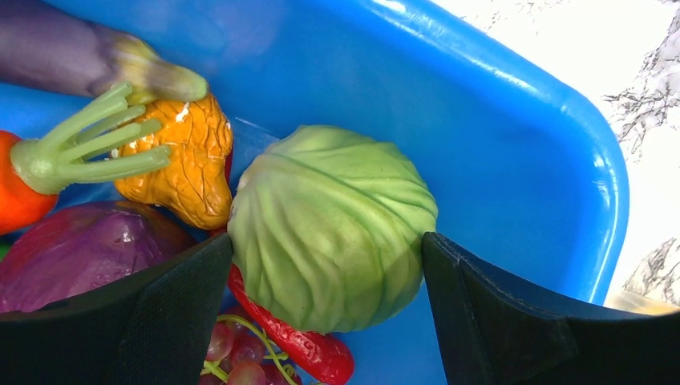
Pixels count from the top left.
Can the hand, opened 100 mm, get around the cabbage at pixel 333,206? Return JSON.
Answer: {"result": true}
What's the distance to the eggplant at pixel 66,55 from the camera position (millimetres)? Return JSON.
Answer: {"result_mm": 143}
